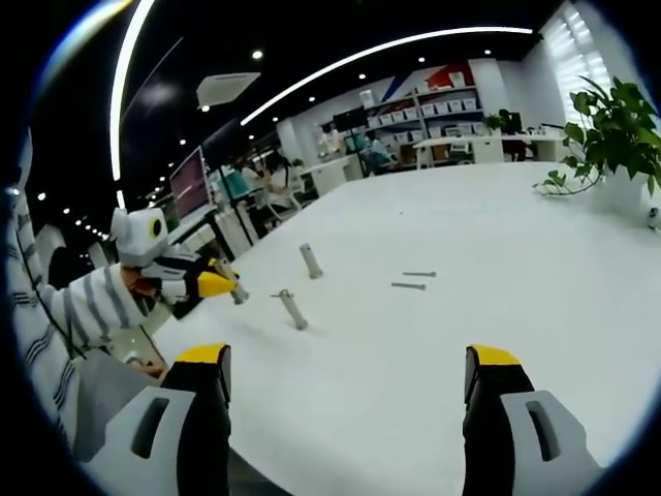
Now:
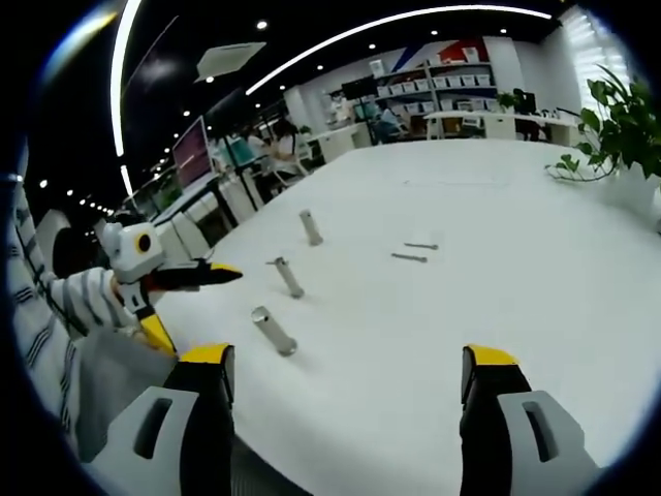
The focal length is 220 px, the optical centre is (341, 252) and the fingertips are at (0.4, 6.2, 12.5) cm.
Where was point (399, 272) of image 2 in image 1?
[398, 300]
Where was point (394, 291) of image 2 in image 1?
[395, 319]
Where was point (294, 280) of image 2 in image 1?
[298, 312]
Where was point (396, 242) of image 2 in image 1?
[394, 272]
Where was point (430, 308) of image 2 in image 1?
[430, 332]
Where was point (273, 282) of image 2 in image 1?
[277, 314]
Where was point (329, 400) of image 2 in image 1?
[336, 425]
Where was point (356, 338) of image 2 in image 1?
[361, 366]
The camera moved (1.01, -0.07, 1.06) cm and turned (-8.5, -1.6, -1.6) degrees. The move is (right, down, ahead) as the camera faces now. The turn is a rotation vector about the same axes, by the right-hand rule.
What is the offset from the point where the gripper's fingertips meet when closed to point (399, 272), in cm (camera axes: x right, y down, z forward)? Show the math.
Same point in image 1: (398, 300)
Lens distortion: small
Corrected for the turn = (398, 300) rotated by (8.5, 1.6, 1.6) degrees = (402, 268)
Parallax in y = 268 - 272 = -4 px, too small to triangulate
Estimated depth ≈ 27.5 cm
Right of the camera ≈ 7.4 cm
Down from the camera ≈ 2.6 cm
Offset = (right, down, depth) - fingertips = (7.4, 2.6, 27.5) - (0.4, 6.2, 12.5) = (7.0, -3.6, 15.0) cm
Between the fingers? no
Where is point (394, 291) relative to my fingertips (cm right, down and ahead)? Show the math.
Same point in image 1: (395, 319)
Lens distortion: small
Corrected for the turn = (395, 319) rotated by (8.5, 1.6, 1.6) degrees = (398, 286)
Parallax in y = 286 - 291 = -5 px, too small to triangulate
Estimated depth ≈ 25.2 cm
Right of the camera ≈ 6.3 cm
Down from the camera ≈ 4.7 cm
Offset = (right, down, depth) - fingertips = (6.3, 4.7, 25.2) - (0.4, 6.2, 12.5) = (5.9, -1.5, 12.7) cm
Between the fingers? no
